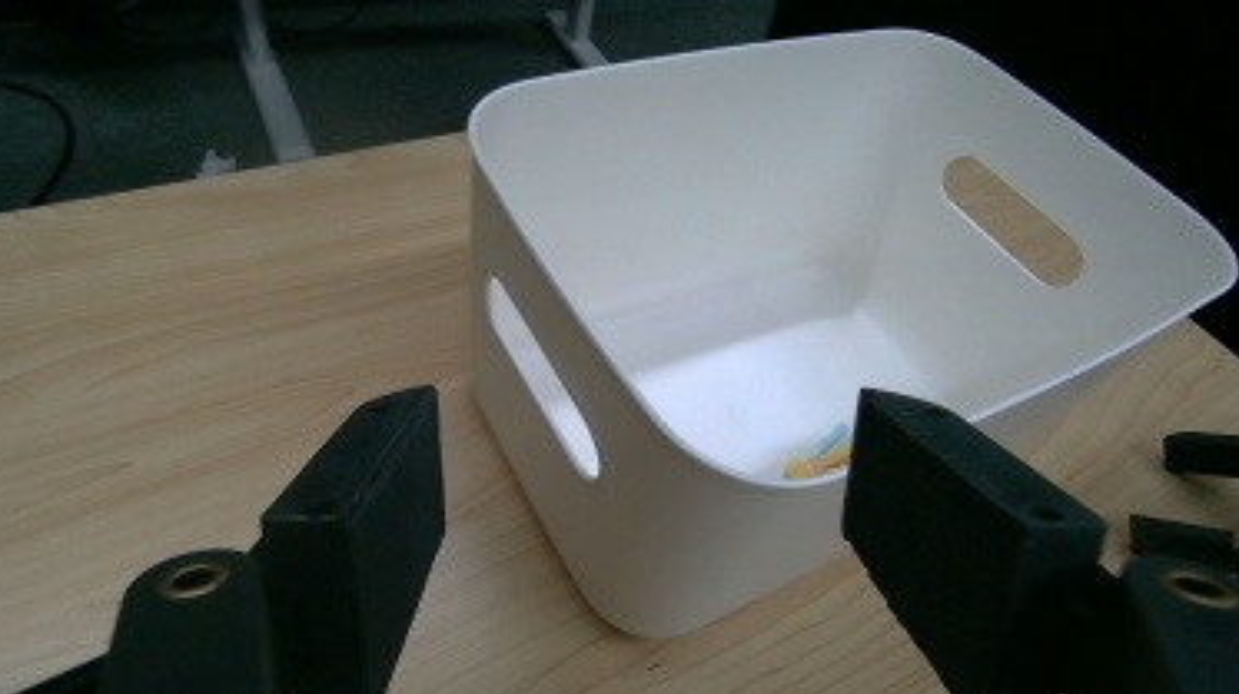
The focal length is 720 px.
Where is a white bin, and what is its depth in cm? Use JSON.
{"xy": [742, 257], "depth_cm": 41.4}
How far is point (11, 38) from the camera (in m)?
1.443
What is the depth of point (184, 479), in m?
0.307
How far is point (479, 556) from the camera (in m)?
0.309
